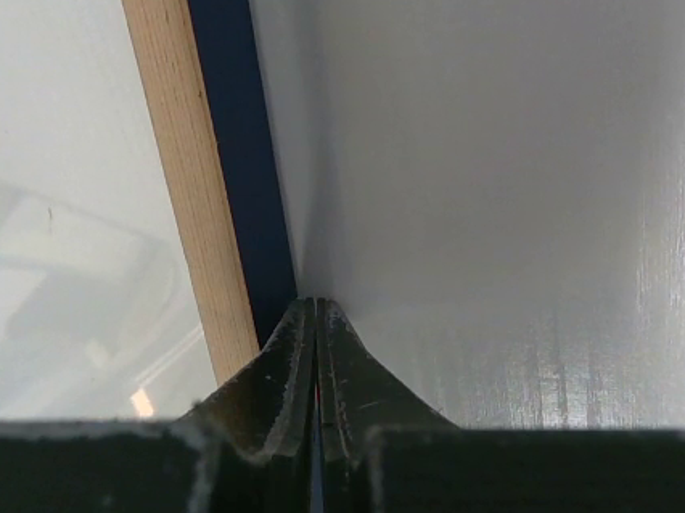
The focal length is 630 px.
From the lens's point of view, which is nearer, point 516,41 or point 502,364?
point 516,41

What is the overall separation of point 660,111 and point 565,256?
30mm

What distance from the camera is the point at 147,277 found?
166mm

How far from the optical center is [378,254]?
13.2 centimetres

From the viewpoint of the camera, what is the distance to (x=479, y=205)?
118 mm

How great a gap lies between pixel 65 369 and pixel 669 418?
0.17m

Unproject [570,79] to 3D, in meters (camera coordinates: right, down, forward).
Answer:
(0.036, -0.029, 0.101)

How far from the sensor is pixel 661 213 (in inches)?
4.18

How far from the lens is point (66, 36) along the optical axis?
13.8cm

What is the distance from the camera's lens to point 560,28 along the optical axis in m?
0.10

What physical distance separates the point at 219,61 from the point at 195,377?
0.10 meters

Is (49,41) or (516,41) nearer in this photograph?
(516,41)

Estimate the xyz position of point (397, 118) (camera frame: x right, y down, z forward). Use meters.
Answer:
(0.010, -0.026, 0.116)

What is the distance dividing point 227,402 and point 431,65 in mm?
66

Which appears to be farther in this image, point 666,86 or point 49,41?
point 49,41

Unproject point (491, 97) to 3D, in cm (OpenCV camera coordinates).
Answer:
(2.5, -2.8, 10.8)

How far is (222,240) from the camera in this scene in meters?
0.12

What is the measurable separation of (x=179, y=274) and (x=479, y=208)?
0.08 metres

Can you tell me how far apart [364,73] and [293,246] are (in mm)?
43

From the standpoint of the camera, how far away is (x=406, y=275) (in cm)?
13.2

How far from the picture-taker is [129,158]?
0.15 m
